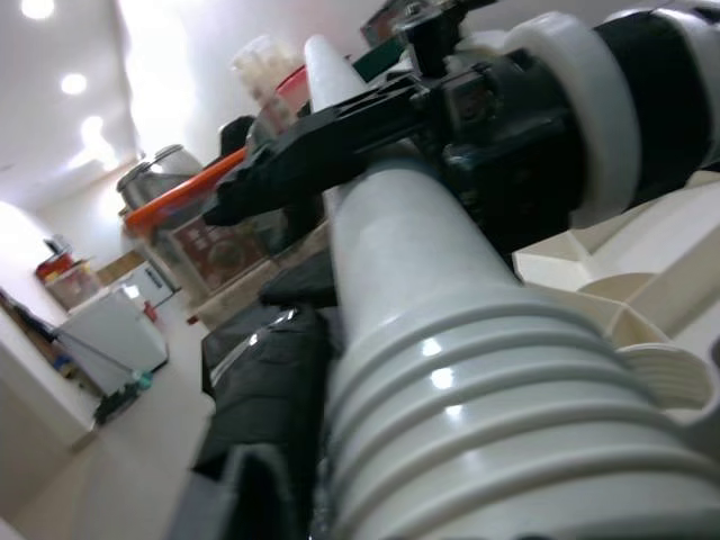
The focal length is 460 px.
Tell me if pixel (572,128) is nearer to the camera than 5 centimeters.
no

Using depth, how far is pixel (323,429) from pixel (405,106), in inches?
The estimated distance from pixel (405,106) to pixel (323,429) is 3.7 inches.

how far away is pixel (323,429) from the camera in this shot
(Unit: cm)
In this image, the depth of pixel (323,429) is roughly 7.7 centimeters.

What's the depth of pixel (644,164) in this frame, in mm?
The depth of pixel (644,164) is 122 millimeters.

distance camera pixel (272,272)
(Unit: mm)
Seen from the camera, pixel (272,272) lies at a depth of 1217 millimeters.

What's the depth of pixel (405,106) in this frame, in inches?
Along the camera's viewing axis, pixel (405,106) is 5.2 inches out.

